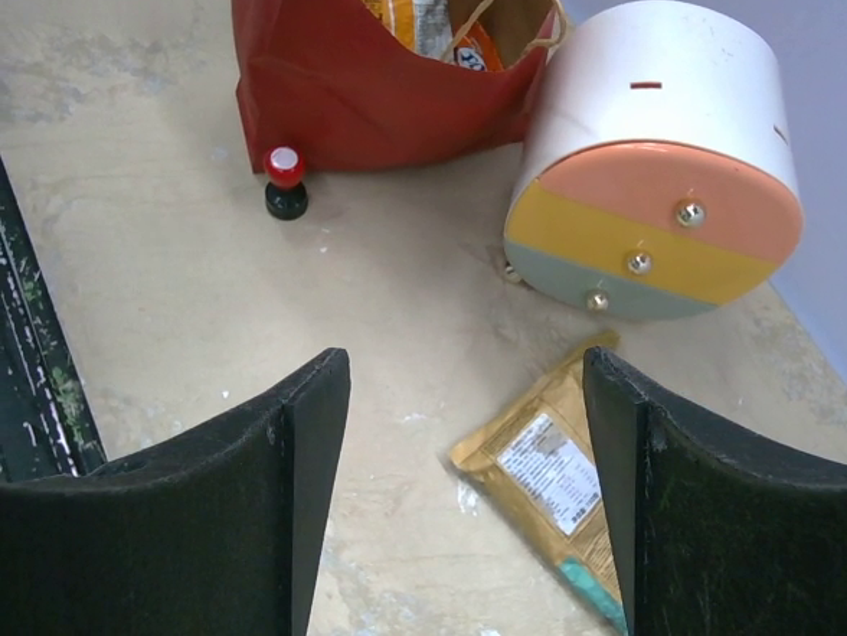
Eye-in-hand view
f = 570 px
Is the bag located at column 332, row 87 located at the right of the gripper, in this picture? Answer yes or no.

No.

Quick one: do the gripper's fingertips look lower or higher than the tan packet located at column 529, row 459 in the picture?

Higher.

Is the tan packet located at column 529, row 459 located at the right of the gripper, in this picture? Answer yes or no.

Yes.

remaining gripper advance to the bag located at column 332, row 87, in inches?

12.9

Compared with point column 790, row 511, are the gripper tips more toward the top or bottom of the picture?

Top.

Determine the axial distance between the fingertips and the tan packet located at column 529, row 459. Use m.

0.114

